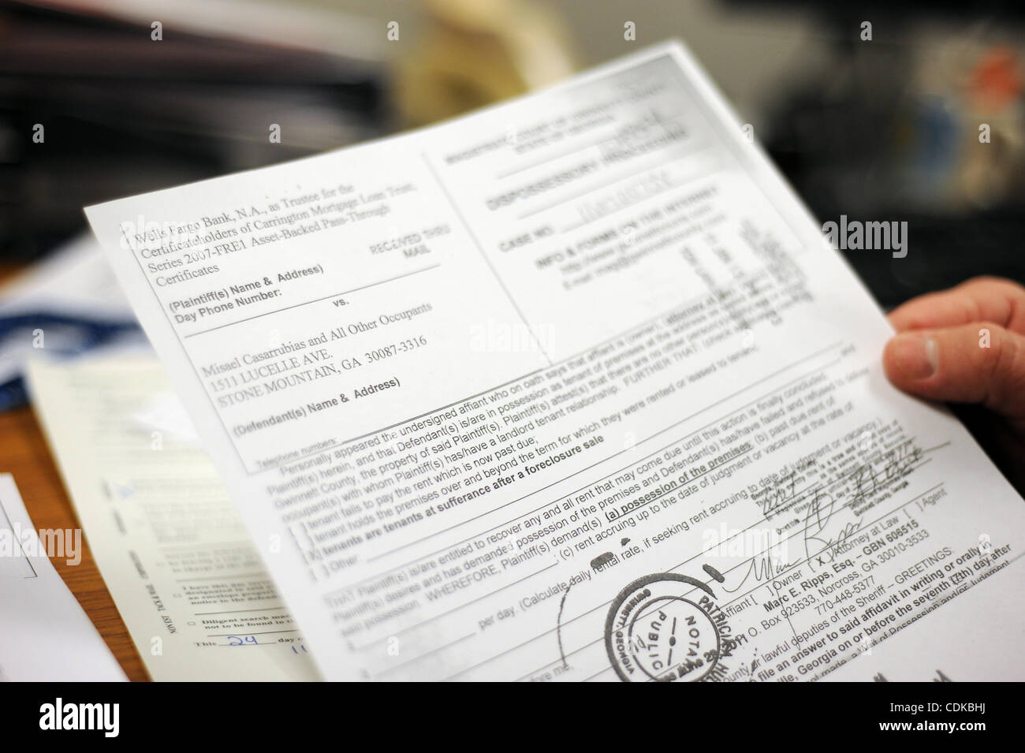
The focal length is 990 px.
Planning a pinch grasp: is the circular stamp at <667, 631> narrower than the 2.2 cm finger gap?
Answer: No.
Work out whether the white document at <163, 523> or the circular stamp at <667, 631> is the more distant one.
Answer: white document
